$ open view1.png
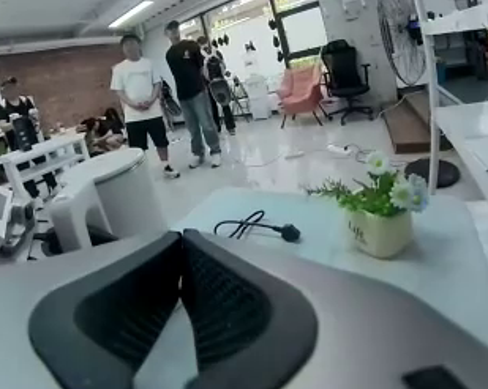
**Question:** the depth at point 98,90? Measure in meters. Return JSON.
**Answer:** {"value_m": 3.98}

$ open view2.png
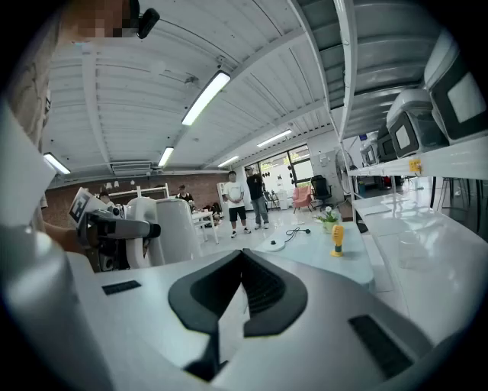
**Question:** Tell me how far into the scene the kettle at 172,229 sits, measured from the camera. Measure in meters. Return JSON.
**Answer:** {"value_m": 0.23}

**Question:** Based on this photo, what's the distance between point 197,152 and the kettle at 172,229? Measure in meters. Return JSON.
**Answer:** {"value_m": 4.34}

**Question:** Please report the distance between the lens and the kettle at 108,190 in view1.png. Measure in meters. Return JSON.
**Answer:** {"value_m": 0.29}

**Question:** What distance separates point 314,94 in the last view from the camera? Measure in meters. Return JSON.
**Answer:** {"value_m": 1.93}

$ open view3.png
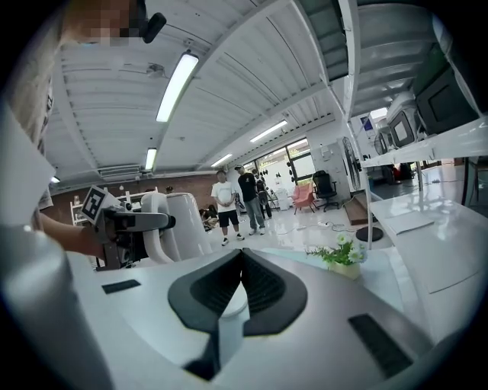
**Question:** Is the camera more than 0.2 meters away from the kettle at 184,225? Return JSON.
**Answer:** {"value": true}

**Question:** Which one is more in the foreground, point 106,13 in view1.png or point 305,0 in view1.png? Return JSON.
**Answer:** {"value": "point 106,13 in view1.png"}

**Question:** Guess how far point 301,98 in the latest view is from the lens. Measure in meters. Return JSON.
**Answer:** {"value_m": 1.94}

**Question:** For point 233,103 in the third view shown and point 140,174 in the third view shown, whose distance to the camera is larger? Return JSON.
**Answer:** {"value": "point 140,174 in the third view shown"}

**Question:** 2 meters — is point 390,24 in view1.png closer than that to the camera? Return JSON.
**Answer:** {"value": false}

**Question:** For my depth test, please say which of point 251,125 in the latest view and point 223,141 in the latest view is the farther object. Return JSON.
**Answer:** {"value": "point 223,141 in the latest view"}

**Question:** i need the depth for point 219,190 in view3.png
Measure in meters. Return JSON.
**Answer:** {"value_m": 2.58}

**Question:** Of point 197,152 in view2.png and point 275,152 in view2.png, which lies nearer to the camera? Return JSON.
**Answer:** {"value": "point 197,152 in view2.png"}

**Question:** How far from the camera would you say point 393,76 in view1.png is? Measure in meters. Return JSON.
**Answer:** {"value_m": 3.10}

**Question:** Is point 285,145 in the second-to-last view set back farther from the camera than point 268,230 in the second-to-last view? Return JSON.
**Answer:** {"value": true}

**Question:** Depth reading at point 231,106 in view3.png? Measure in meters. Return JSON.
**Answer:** {"value_m": 2.14}

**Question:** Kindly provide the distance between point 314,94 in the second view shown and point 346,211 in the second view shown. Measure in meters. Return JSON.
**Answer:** {"value_m": 2.86}

